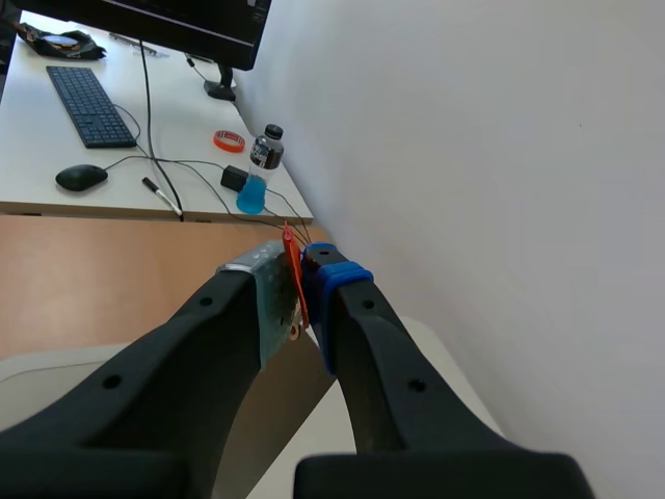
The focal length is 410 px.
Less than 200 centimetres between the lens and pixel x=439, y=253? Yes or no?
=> Yes
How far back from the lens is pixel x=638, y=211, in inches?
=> The range from the camera to pixel x=638, y=211 is 19.6 inches.
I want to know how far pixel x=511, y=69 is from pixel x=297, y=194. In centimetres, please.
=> A string stretched from pixel x=511, y=69 to pixel x=297, y=194 would measure 65.9 centimetres.
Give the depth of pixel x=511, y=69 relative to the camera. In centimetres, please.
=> From where the picture was taken, pixel x=511, y=69 is about 63.5 centimetres away.
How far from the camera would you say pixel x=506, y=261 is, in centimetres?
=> The estimated depth of pixel x=506, y=261 from the camera is 64.7 centimetres.
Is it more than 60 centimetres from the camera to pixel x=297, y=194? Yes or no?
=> Yes
